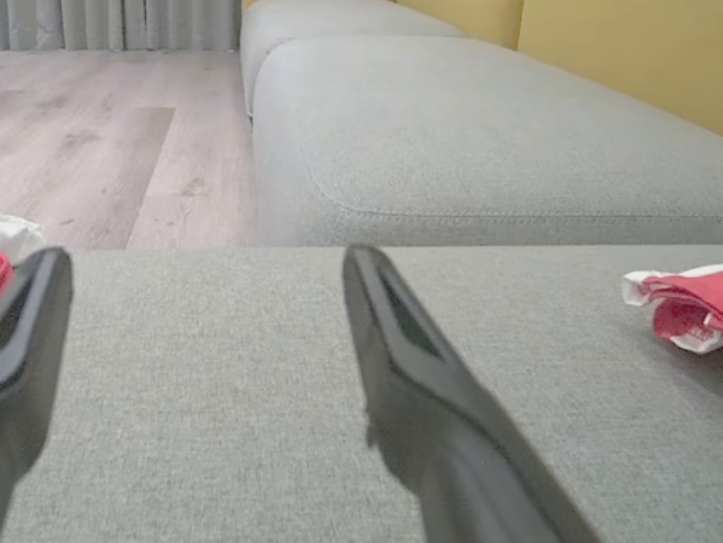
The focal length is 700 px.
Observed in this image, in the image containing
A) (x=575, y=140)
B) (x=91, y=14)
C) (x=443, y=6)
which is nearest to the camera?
(x=575, y=140)

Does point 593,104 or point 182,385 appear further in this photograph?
point 593,104

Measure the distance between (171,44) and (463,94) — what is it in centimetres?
287.6

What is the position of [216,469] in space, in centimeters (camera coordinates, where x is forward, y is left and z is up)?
(27.4, 5.7, -7.8)

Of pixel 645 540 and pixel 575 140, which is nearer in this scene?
pixel 645 540

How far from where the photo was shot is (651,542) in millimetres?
272

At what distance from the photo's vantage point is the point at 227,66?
10.161 ft

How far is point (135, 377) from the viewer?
32.2 cm

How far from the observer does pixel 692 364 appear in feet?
1.224

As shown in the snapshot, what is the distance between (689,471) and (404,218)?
408 millimetres

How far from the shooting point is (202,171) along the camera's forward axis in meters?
1.737

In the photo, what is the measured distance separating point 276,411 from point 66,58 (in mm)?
3275

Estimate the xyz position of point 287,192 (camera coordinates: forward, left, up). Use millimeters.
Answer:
(802, 85, 91)

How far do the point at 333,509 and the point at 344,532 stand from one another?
0.034ft

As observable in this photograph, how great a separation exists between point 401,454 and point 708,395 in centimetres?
30.2

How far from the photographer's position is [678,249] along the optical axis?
1.817 ft

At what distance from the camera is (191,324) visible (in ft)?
1.208

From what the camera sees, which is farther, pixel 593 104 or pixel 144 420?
pixel 593 104

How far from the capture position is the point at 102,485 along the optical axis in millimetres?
260

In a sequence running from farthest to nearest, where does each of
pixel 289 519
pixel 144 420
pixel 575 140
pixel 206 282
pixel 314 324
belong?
pixel 575 140 → pixel 206 282 → pixel 314 324 → pixel 144 420 → pixel 289 519

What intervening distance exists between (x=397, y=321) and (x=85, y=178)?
5.598ft

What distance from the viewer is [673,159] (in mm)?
800

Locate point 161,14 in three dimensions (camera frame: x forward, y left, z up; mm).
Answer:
(3394, 1018, 1331)
